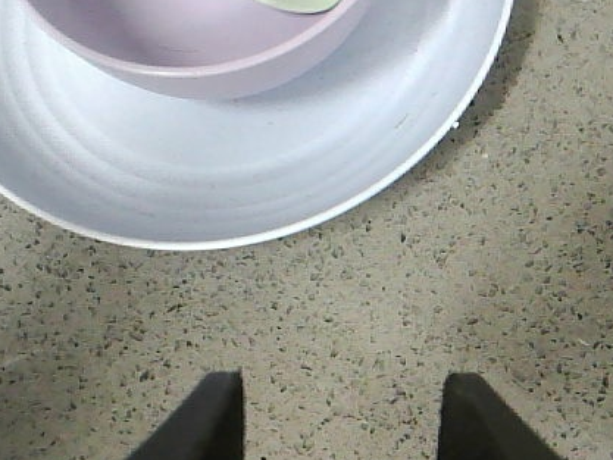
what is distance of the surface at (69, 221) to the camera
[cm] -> about 24.0 cm
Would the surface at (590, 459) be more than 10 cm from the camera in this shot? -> yep
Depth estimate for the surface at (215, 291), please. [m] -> about 0.257 m
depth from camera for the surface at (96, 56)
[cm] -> about 22.2 cm
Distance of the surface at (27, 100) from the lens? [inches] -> about 10.9 in
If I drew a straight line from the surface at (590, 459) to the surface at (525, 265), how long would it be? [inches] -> about 2.6 in
